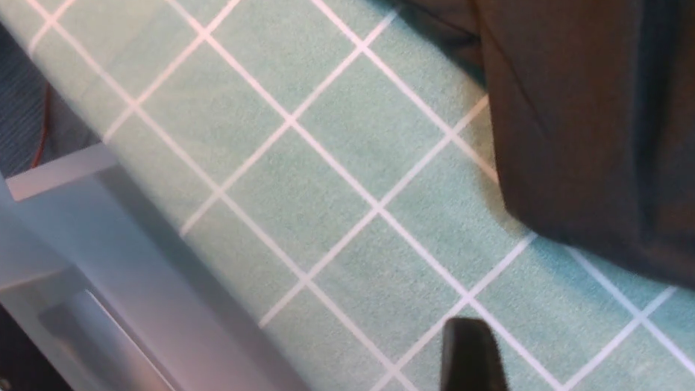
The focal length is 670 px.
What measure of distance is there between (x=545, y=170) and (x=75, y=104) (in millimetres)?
187

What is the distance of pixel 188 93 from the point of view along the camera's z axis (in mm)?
272

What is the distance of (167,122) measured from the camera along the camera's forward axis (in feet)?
0.896

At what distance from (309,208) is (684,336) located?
0.485 feet

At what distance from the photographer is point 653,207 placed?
230mm

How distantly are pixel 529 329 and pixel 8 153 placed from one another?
96.0cm

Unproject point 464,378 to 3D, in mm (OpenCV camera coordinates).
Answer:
(16, 25, 92)

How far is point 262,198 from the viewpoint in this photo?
268mm

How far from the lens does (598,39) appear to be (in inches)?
9.56

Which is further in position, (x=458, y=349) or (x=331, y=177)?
(x=331, y=177)

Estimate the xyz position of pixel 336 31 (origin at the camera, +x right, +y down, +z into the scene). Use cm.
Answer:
(-0.4, -6.4, 26.4)

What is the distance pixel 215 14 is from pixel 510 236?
0.145 meters

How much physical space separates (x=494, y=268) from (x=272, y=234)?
87mm

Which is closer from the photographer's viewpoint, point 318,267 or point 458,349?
point 458,349

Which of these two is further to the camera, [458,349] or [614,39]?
[614,39]

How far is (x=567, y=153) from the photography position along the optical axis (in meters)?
0.238

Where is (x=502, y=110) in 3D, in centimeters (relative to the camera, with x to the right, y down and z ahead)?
(5.8, -3.2, 25.0)

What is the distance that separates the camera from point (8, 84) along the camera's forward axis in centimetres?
102.0

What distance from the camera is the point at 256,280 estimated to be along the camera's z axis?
0.268 meters

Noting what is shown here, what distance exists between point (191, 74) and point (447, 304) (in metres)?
0.136

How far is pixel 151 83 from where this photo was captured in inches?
10.79
